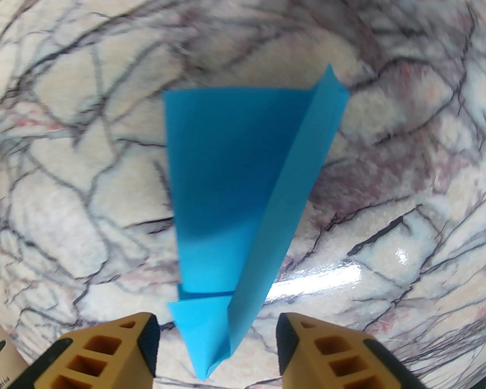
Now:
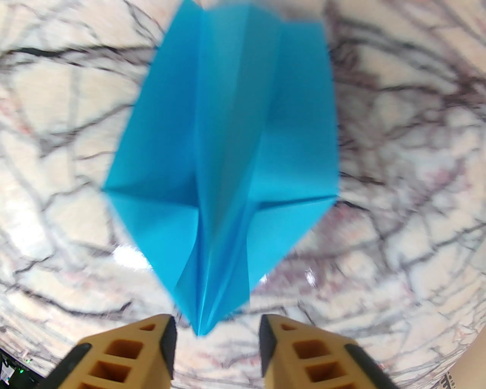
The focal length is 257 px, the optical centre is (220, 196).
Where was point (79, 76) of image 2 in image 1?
[97, 50]
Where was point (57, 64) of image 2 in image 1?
[74, 52]
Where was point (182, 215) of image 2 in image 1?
moved
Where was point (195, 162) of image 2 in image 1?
moved
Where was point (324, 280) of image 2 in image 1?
[432, 163]
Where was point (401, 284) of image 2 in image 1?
out of view
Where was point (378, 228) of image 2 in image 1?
[447, 81]
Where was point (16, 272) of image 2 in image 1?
[74, 302]
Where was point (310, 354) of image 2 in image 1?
on the gripper
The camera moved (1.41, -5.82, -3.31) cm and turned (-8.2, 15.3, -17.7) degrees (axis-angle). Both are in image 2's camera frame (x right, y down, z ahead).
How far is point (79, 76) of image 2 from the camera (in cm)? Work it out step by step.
Match in image 1: (97, 50)
Lens distortion: too large to triangulate
Depth by eye: about 12.2 cm
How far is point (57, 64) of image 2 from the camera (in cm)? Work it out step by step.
Match in image 1: (74, 52)
Lens distortion: too large to triangulate
Depth by eye: about 12.0 cm
